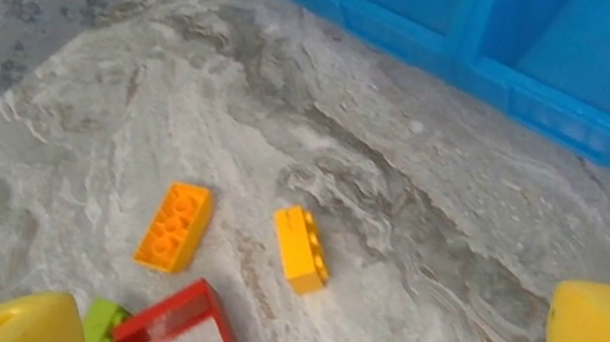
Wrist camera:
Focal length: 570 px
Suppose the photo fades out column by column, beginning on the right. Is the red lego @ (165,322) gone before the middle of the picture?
no
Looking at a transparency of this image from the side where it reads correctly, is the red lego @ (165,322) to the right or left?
left
